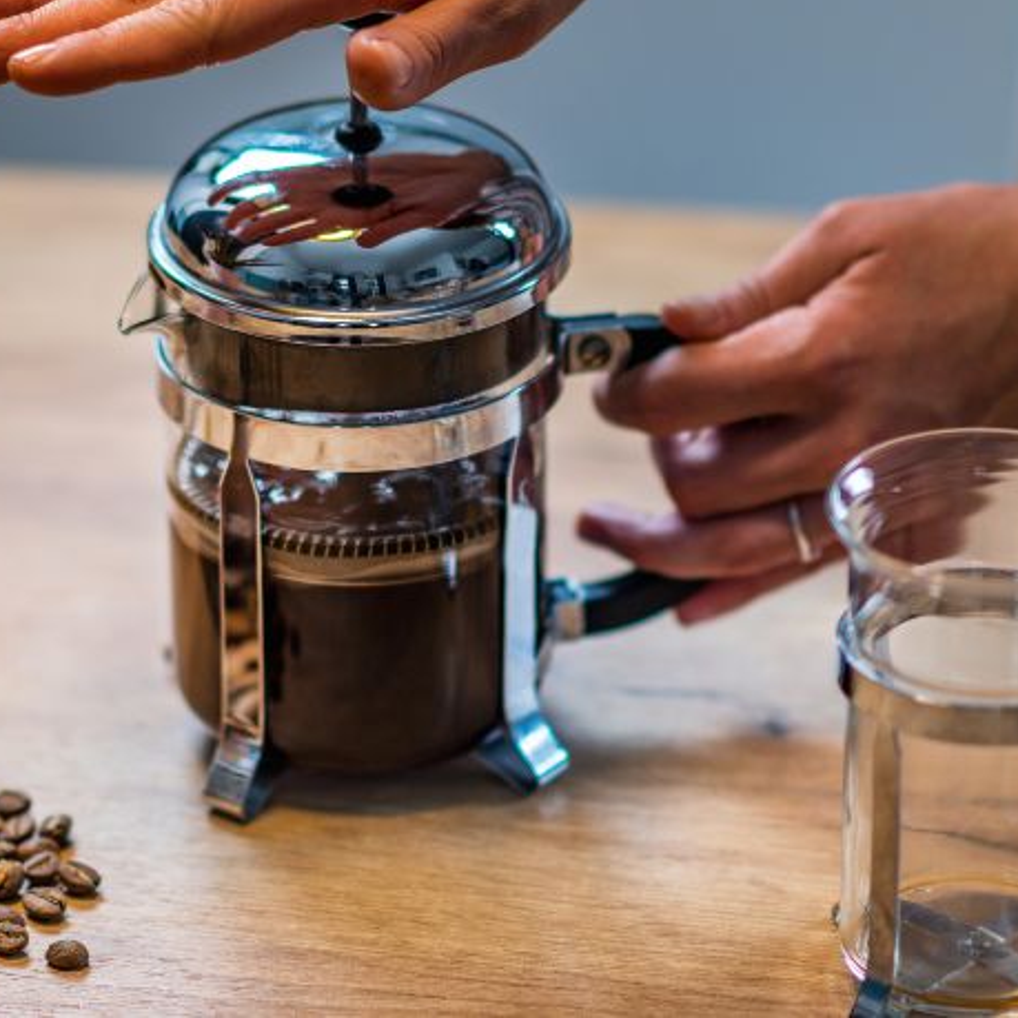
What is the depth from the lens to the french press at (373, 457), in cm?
88.5
